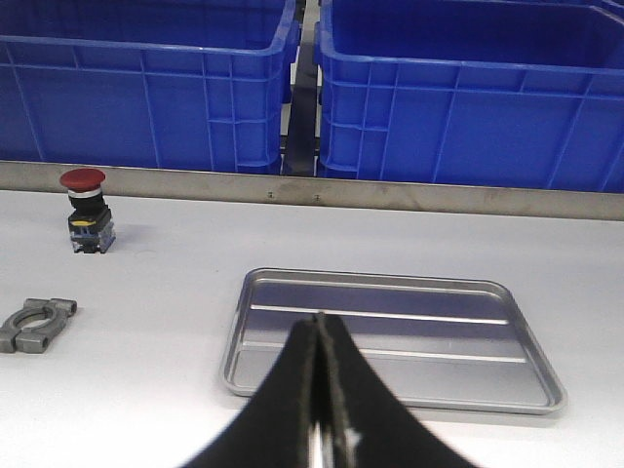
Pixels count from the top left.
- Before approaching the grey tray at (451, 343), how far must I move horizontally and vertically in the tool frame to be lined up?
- right: 107 millimetres / down: 150 millimetres
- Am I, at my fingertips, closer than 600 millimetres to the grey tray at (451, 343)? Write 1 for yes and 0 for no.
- 1
